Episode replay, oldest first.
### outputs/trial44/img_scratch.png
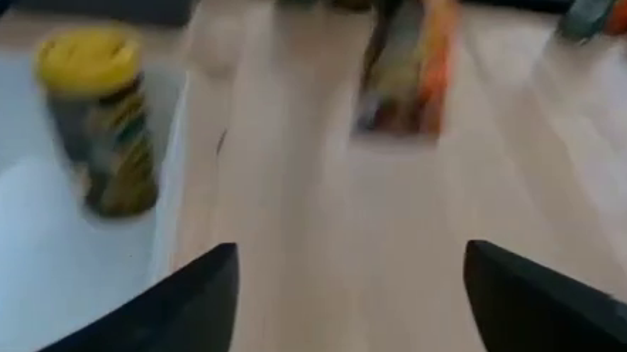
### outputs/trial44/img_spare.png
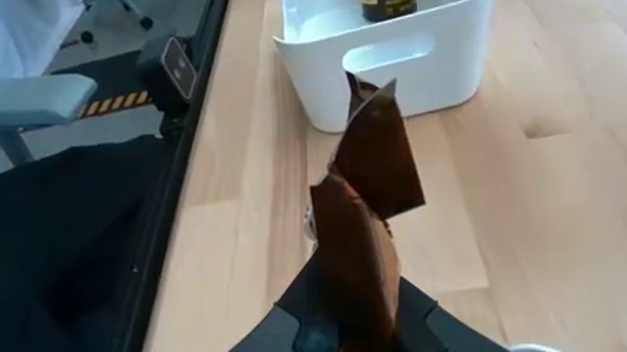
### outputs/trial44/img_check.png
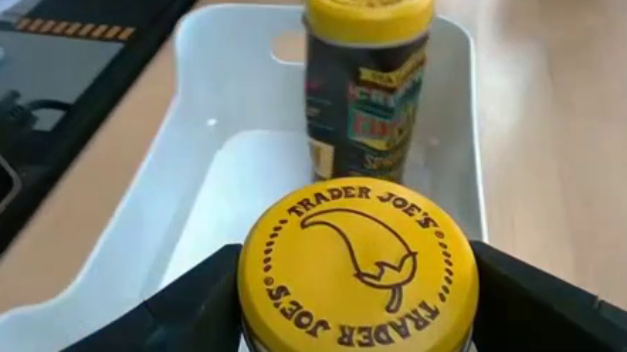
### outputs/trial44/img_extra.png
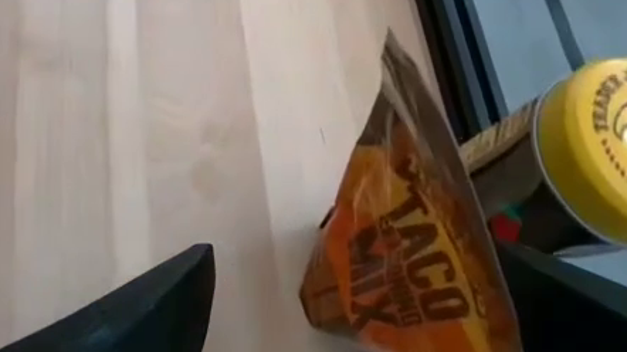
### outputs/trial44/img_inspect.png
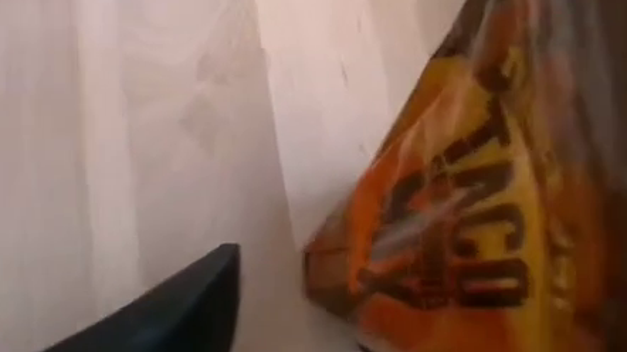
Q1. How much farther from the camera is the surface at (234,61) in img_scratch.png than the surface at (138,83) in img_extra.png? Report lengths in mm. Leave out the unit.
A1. 240

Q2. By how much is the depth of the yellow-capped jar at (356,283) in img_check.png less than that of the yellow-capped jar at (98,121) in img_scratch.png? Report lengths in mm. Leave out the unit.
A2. 144

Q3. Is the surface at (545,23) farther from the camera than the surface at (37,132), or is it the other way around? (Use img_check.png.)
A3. surface at (545,23)

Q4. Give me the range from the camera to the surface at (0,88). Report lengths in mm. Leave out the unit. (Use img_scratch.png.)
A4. 275

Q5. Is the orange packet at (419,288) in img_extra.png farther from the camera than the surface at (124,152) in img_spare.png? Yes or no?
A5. no

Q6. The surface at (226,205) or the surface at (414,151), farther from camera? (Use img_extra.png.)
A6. surface at (226,205)

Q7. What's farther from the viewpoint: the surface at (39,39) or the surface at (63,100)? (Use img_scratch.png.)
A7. surface at (39,39)

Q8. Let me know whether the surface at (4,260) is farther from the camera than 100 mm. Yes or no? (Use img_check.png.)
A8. yes

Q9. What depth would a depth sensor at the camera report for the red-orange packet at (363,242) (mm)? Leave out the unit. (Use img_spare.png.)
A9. 74

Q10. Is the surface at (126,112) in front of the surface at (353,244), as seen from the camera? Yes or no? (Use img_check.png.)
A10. no

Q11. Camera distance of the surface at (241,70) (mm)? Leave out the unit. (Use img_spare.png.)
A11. 428

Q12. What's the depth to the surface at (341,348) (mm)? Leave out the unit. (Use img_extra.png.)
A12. 181

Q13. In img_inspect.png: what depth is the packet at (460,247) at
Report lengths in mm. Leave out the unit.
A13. 75

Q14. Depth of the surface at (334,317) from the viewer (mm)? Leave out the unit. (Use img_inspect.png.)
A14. 147

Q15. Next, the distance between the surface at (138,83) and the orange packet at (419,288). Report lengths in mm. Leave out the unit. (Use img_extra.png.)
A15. 144

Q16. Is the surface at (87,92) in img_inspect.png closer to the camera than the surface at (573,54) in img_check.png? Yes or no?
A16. yes

